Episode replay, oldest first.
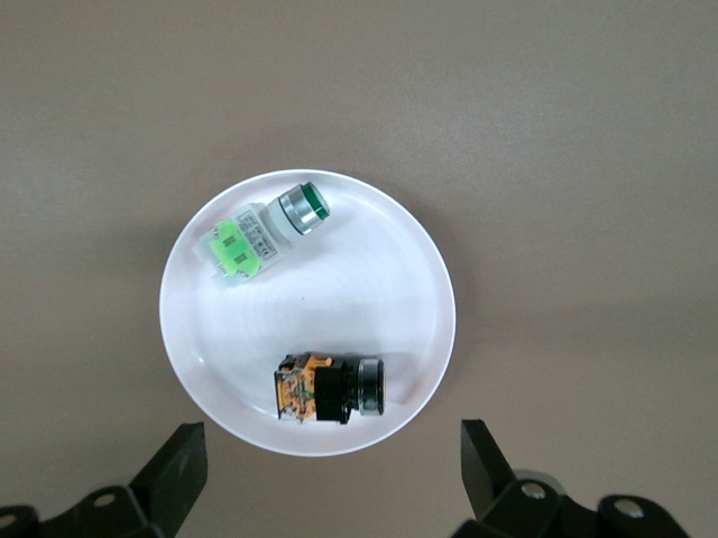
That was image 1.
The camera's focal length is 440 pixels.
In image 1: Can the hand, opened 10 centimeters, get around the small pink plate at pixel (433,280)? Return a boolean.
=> false
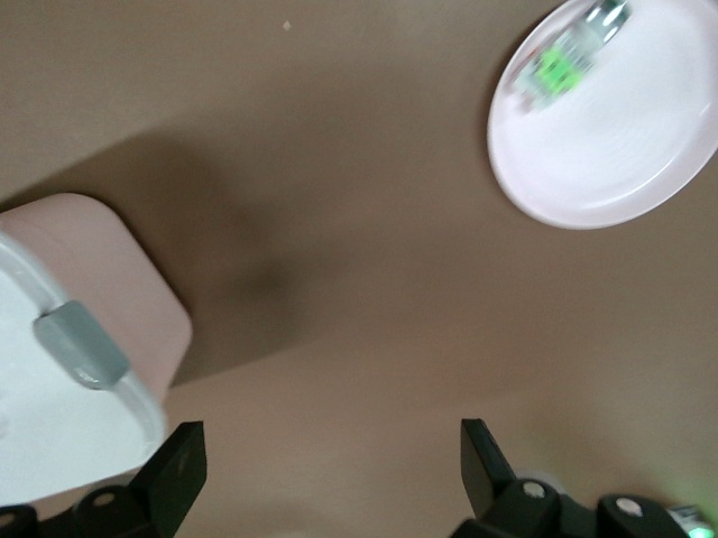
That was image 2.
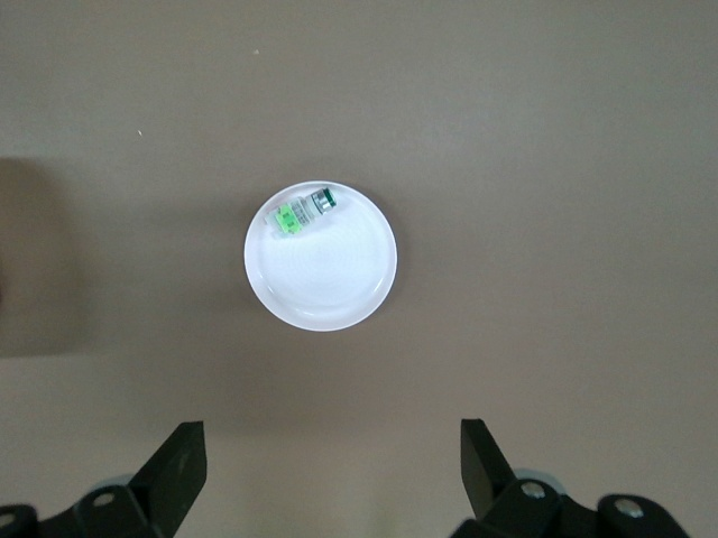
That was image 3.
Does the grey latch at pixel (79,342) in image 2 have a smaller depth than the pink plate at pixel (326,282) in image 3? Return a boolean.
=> true
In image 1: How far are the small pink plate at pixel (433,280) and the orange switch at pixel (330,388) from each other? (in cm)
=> 9.1 centimeters
